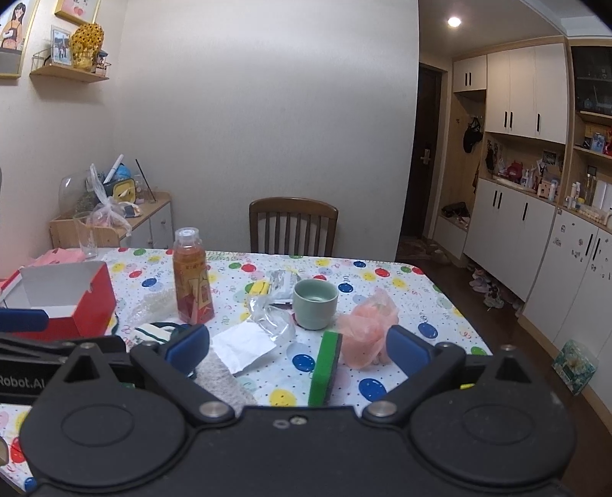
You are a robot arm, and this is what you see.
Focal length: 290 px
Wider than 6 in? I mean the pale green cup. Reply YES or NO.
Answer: NO
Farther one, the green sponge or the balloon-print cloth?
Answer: the balloon-print cloth
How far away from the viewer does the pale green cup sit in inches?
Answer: 20.9 in
